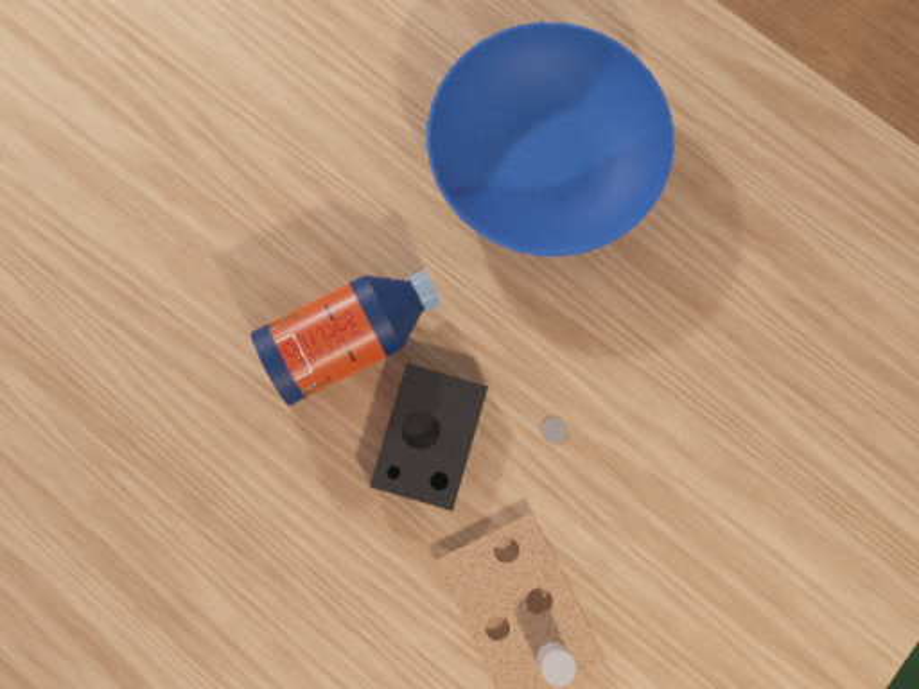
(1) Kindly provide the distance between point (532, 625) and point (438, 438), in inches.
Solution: 6.0
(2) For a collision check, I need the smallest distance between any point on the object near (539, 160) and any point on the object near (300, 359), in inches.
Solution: 1.8
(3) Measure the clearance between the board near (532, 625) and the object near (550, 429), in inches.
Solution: 2.2
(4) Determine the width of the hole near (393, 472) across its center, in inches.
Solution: 0.4
